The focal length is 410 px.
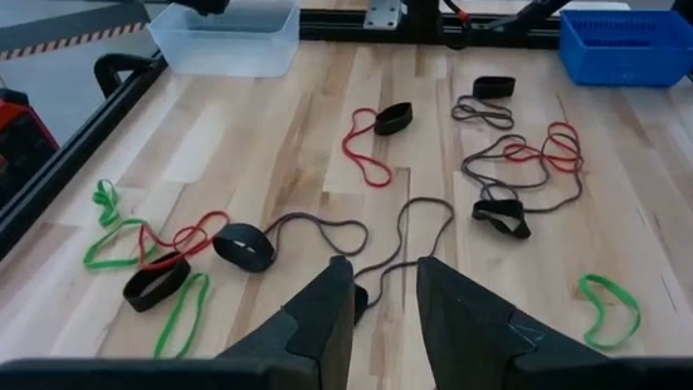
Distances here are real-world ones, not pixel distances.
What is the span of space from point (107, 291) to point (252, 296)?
0.122 meters

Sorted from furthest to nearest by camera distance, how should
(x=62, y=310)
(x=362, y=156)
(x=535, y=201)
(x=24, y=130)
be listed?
(x=24, y=130) > (x=362, y=156) > (x=535, y=201) > (x=62, y=310)

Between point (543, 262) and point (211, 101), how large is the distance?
0.427 m

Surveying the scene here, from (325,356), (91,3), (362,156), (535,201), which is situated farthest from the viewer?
(91,3)

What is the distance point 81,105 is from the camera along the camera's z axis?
1.992 m

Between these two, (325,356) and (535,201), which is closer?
(325,356)

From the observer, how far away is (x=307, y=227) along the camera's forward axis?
1.240 ft

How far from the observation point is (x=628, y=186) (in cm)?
39.9

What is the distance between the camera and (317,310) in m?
0.074

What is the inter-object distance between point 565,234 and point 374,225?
17.2 centimetres

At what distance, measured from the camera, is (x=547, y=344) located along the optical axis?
61mm

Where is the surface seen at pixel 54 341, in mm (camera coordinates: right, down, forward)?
(-222, 111, 306)

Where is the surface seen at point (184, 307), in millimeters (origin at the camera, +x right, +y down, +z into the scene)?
(-129, 90, 323)

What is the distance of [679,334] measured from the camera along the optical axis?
295mm

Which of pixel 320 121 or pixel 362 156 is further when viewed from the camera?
pixel 320 121

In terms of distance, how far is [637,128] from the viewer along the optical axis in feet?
1.511

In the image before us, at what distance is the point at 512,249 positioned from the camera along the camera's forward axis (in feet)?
1.156

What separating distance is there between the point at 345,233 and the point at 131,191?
227 mm

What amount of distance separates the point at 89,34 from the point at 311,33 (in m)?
2.564

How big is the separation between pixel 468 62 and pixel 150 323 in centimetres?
50.7

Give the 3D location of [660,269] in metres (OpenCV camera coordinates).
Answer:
(0.262, 0.062, 0.333)

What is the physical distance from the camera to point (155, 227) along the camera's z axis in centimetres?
38.4

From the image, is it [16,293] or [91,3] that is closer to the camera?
[16,293]
